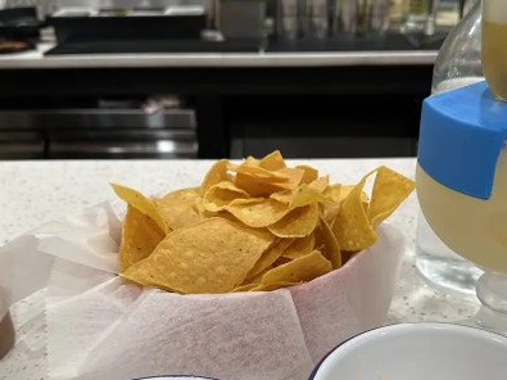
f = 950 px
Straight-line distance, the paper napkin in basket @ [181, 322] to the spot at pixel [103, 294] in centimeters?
6.1 cm

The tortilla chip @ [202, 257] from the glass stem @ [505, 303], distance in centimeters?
20.5 cm

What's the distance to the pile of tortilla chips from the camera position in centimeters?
61.3 cm

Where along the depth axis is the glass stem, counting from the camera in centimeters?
63.5 cm

